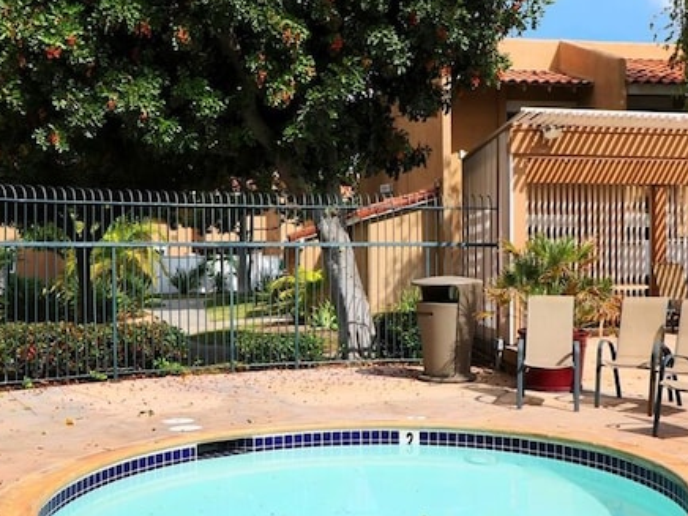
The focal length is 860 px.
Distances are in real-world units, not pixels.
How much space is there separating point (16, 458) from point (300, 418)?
269 centimetres

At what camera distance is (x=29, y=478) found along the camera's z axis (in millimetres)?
6443

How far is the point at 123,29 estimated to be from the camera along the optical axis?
12094 millimetres

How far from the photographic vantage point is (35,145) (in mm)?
13749

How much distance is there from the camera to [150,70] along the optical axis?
12129mm

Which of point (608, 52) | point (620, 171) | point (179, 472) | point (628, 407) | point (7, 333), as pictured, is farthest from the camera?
point (608, 52)

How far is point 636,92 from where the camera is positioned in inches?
805

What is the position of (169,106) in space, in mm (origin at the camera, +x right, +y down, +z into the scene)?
(-2469, -2155, 12498)

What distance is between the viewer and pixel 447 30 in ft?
38.9

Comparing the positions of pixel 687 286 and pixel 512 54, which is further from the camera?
pixel 512 54

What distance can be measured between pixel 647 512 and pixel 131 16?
8.92m

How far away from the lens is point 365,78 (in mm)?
12167

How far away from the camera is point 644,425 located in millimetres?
7915

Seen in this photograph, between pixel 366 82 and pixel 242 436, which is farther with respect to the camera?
pixel 366 82

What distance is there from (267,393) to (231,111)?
4716 mm

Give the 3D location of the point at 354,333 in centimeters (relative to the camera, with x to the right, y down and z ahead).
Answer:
(17, 119, 1357)

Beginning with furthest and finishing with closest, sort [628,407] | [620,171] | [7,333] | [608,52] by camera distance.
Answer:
1. [608,52]
2. [620,171]
3. [7,333]
4. [628,407]

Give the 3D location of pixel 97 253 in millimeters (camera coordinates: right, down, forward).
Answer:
(-5939, -113, 21324)

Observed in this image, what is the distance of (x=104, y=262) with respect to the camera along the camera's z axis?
2051cm

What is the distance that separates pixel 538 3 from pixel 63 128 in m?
7.17

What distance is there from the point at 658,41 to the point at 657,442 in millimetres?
18370

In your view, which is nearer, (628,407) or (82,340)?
(628,407)

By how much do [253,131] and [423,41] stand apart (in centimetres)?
289
